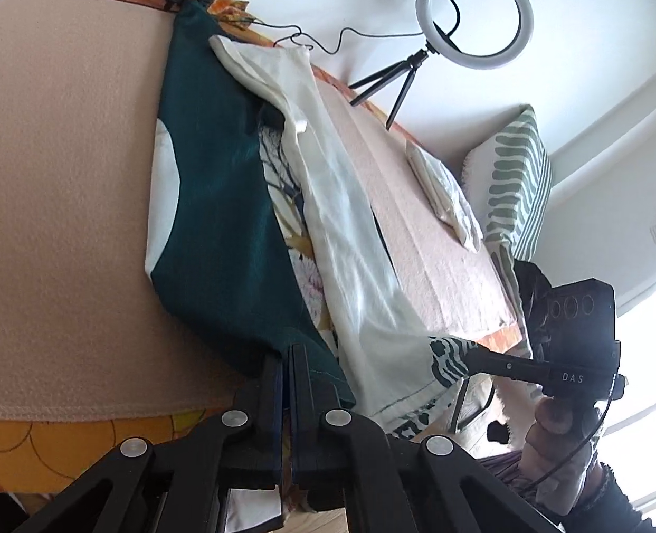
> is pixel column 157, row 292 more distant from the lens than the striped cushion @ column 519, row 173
No.
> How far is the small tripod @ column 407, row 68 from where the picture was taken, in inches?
Around 22.2 inches.
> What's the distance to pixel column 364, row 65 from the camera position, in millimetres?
Around 636 millimetres.
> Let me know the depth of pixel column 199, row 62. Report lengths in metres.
Around 0.298 metres.
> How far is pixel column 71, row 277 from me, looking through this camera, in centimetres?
Around 12.9 centimetres.
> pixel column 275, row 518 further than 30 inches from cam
No.
